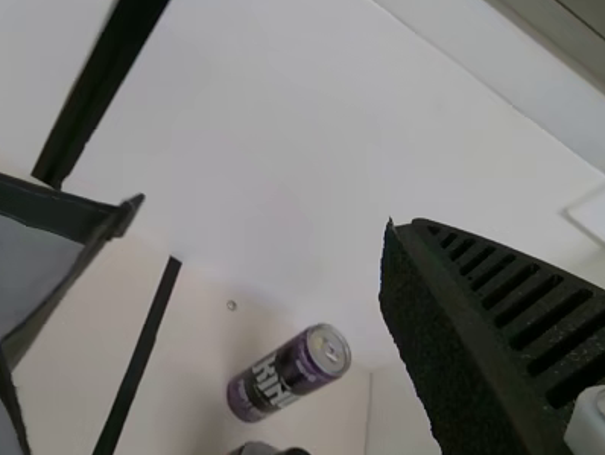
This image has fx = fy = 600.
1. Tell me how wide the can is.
54mm
